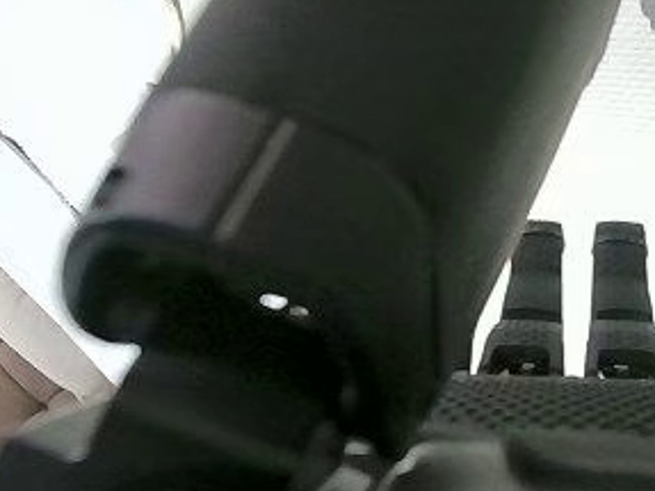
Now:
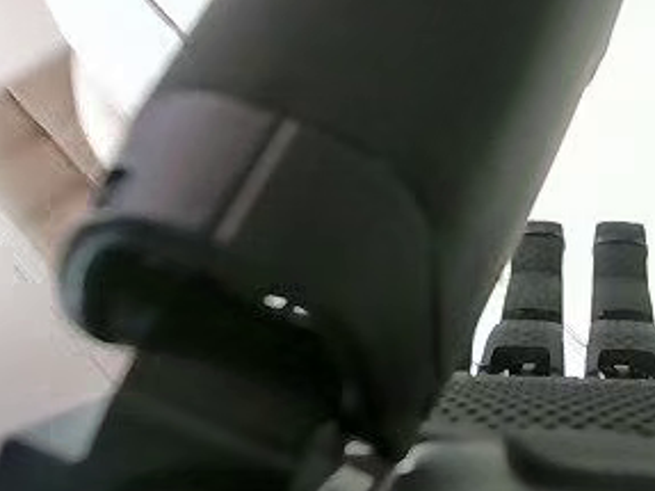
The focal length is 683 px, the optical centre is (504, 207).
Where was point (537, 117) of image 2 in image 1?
on the gripper
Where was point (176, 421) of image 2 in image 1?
on the gripper
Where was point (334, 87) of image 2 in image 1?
on the gripper
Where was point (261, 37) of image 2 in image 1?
on the gripper
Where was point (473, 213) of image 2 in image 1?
on the gripper
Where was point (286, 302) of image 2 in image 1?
on the gripper
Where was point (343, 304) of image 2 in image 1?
on the gripper
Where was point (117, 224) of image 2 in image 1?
on the gripper
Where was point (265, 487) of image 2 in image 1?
on the gripper
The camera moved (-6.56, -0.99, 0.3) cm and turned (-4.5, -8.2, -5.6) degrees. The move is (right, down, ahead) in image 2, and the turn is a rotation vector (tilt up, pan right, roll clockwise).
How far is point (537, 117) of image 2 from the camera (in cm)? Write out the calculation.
In image 1: it moves with the camera, so can't triangulate
Depth ≈ 6.7 cm
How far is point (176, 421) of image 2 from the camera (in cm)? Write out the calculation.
In image 1: it moves with the camera, so can't triangulate
Depth ≈ 5.2 cm
